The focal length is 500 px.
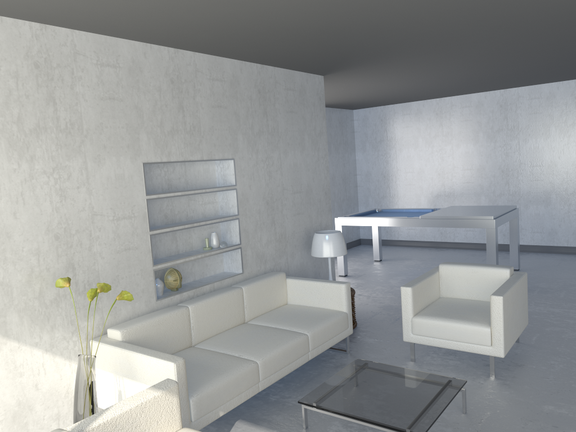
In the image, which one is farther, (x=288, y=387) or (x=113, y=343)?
(x=288, y=387)

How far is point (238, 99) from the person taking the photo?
423cm

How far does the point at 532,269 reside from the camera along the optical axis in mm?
6579

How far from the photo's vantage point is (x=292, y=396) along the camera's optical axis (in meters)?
3.44

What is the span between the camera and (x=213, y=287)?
4.01 meters

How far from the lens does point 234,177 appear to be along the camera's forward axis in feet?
13.8

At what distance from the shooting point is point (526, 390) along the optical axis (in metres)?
3.30

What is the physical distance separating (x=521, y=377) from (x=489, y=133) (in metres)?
5.15

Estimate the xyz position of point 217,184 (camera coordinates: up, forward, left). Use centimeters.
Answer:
(27, 434, 61)

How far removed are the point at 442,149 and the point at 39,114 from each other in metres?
6.71

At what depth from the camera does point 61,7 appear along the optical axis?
263cm

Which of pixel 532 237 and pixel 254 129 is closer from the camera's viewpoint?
pixel 254 129

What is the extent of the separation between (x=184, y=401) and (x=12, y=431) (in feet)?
3.28

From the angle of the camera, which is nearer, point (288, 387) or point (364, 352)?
point (288, 387)

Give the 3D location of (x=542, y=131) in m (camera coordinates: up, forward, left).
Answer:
(1.25, 7.34, -3.75)

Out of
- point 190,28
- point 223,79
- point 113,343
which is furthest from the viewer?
point 223,79

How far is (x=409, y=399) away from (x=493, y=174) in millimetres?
5789

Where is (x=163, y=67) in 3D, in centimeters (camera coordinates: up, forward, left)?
(107, 360, 90)

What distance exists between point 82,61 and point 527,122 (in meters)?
6.53

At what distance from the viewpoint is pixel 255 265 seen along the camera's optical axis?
4430 millimetres

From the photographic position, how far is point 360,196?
9.27 m

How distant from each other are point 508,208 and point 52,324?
17.4 ft

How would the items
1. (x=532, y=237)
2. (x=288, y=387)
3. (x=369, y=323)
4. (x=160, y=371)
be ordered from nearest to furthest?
(x=160, y=371), (x=288, y=387), (x=369, y=323), (x=532, y=237)
